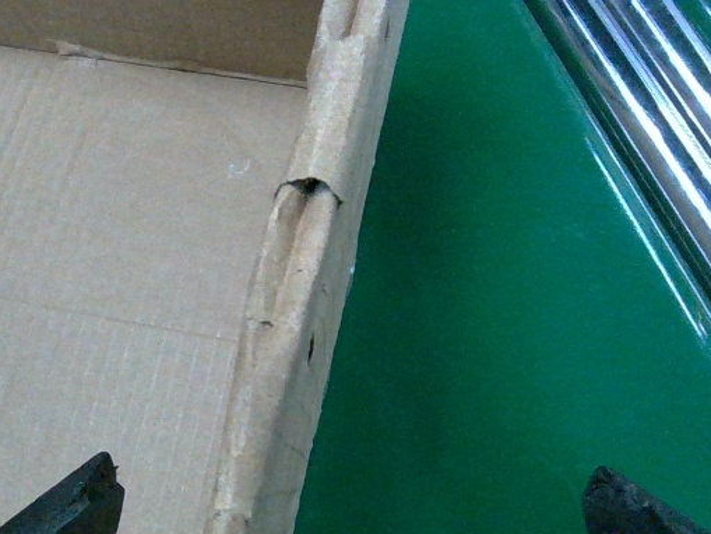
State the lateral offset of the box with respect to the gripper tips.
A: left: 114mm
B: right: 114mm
A: left: 114mm
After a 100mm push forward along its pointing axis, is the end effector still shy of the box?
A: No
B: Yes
B: Yes
